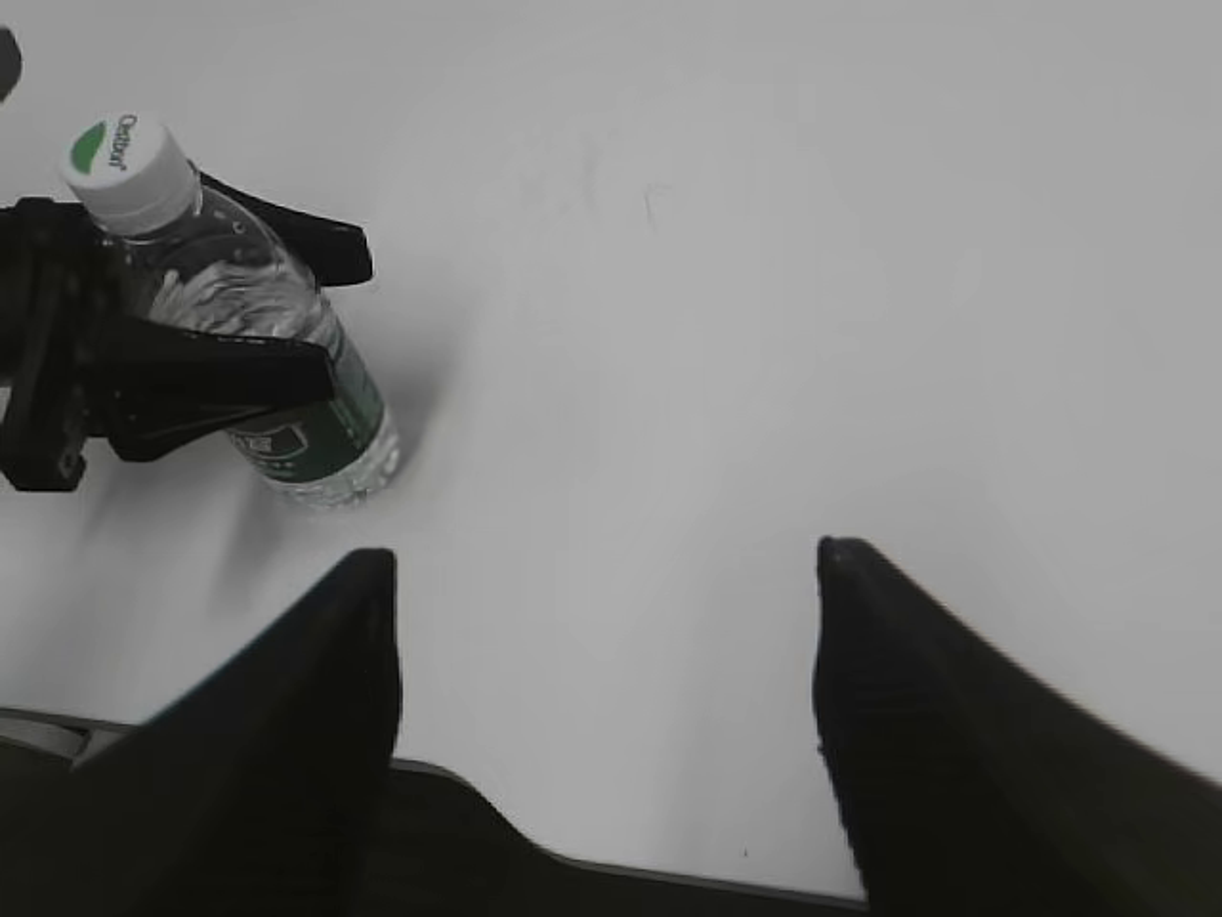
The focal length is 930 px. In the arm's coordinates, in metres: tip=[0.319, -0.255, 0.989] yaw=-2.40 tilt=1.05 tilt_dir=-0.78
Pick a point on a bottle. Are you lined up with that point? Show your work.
Bottle: at (249, 318)
Where the gripper would land if lowered vertically: (660, 906)
Offset right in the image ≈ -0.130 m
Offset up in the image ≈ 0.173 m
Image right, in the arm's axes = (cos(yaw), sin(yaw)) = (cos(-2.40), sin(-2.40)) = (-0.737, -0.675)
Image up, in the arm's axes = (-sin(yaw), cos(yaw)) = (0.675, -0.737)
Move = offset right * image right + offset up * image up = -0.130 * (-0.737, -0.675) + 0.173 * (0.675, -0.737) = (0.213, -0.040) m
New position = tip + move = (0.319, -0.255) + (0.213, -0.040) = (0.532, -0.295) m
Distance to move = sqrt(0.213^2 + (-0.040)^2) = 0.217 m
Lined up (within 0.02 m)? 0.217 >= 0.02, so no
